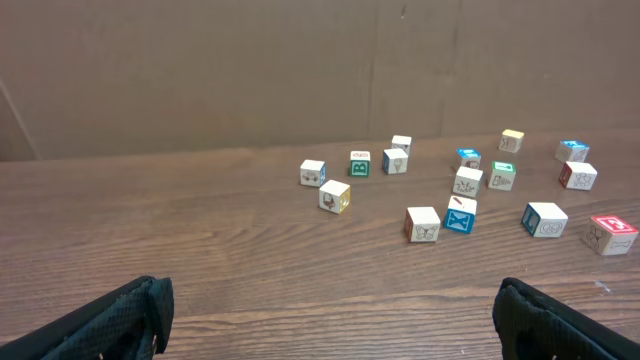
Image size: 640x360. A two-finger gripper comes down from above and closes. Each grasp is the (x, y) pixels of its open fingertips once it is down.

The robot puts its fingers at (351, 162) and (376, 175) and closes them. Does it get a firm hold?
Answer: Yes

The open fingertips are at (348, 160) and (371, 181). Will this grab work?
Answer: Yes

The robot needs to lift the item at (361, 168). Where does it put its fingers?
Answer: [[344, 169], [375, 170]]

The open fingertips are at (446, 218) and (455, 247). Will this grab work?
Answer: No

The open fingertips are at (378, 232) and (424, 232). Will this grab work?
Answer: No

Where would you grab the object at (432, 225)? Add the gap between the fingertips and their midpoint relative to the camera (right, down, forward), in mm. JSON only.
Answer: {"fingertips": [[397, 232], [443, 231]], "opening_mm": 53, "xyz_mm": [114, 58, 374]}

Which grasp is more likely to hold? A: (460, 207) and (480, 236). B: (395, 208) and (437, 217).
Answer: A

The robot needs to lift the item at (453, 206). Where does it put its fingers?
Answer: [[437, 215], [482, 225]]

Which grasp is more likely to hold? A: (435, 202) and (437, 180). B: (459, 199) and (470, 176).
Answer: B

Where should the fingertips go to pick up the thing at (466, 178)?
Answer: [[447, 183], [486, 191]]

